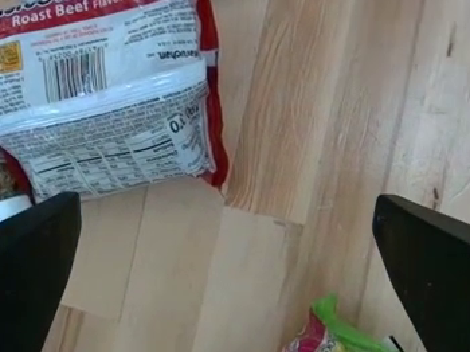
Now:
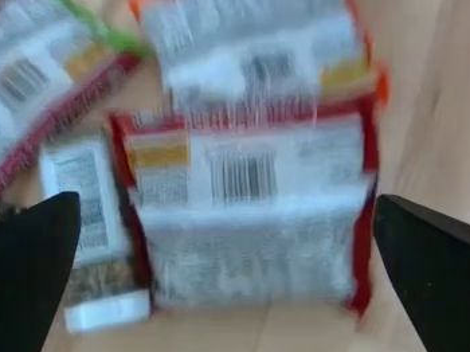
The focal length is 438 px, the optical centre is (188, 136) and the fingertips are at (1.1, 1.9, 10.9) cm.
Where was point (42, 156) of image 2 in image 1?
out of view
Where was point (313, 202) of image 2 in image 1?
[146, 88]
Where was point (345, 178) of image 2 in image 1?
[177, 58]
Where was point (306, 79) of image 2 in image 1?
out of view
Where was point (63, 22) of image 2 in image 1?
out of view
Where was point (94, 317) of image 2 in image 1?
out of view
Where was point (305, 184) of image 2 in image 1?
[136, 72]
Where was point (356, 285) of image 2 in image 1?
[215, 162]
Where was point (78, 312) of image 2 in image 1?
out of view
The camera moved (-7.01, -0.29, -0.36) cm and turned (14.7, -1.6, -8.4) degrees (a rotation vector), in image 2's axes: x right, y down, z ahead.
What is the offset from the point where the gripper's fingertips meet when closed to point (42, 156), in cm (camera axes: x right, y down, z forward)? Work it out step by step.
Match in image 1: out of view, so can't triangulate
Depth by eye ≈ 24.6 cm
Right of the camera = (x − centre x) × depth ÷ focal length = (42 − 188) × 24.6 ÷ 438 = -8.2 cm
Down from the camera = (y − centre y) × depth ÷ focal length = (156 − 136) × 24.6 ÷ 438 = 1.1 cm
From the fingertips = (right, down, depth) − fingertips = (-8.2, 1.1, 24.6) − (1.1, 1.9, 10.9) = (-9.3, -0.8, 13.7) cm
If I closed now, would that point be between the fingertips? no
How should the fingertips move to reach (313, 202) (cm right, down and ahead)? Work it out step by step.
Match in image 1: (146, 88)
Lens distortion: small
With the camera's turn undone = (146, 88) rotated by (-14.7, 1.6, 8.4) degrees = (157, 196)
Disparity in x = 157 − 313 = -156 px
Pixels from centre = 157 − 188 = -31 px
Depth = (focal length × move right − pixels from centre × move ahead) ÷ disparity = (438 × (-7.01) − (-31) × (-0.36)) ÷ (-156) = (-3070.38 − 11.16) ÷ (-156) = -3081.54 ÷ (-156) = 19.8 cm
Right of the camera = (x − centre x) × depth ÷ focal length = (313 − 188) × 19.8 ÷ 438 = 5.7 cm
Down from the camera = (y − centre y) × depth ÷ focal length = (202 − 136) × 19.8 ÷ 438 = 3.0 cm
From the fingertips = (right, down, depth) − fingertips = (5.7, 3.0, 19.8) − (1.1, 1.9, 10.9) = (4.6, 1.1, 8.9) cm
If I closed now, would that point be between the fingertips? no
